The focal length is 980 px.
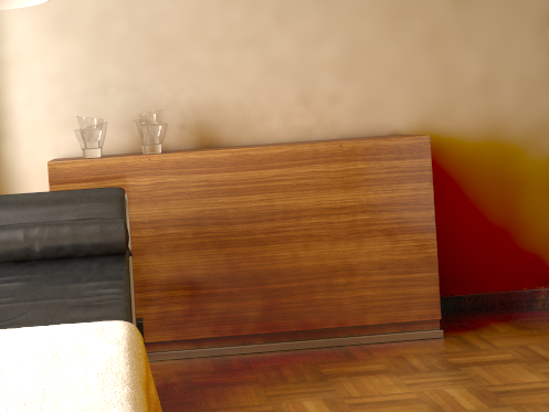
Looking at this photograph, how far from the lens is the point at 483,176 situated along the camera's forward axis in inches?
191

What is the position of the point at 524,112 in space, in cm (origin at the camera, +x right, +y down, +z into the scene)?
(121, -46, 486)

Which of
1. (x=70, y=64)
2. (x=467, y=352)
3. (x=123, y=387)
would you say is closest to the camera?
(x=123, y=387)

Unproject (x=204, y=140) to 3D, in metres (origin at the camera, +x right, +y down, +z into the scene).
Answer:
(-0.33, -0.31, 4.65)

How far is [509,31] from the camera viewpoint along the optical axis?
482 centimetres

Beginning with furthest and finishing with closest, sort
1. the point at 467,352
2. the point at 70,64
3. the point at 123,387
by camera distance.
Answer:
the point at 70,64 > the point at 467,352 > the point at 123,387

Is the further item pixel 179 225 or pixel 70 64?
pixel 70 64

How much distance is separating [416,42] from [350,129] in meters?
0.53

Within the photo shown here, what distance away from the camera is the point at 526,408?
134 inches

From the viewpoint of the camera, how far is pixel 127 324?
259 cm

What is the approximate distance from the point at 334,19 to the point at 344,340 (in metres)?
1.52

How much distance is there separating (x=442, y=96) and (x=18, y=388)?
120 inches

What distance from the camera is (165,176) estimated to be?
4191 millimetres

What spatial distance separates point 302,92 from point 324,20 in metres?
0.36

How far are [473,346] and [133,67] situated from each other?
197 centimetres

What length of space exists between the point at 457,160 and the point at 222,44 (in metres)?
1.27

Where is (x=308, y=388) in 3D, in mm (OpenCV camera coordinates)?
(124, 682, 3745)

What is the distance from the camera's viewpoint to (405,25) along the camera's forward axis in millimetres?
4743

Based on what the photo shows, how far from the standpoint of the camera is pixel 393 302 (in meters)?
4.39

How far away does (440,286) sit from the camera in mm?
4873

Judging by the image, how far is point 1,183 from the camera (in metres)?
4.52

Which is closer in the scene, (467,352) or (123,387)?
(123,387)
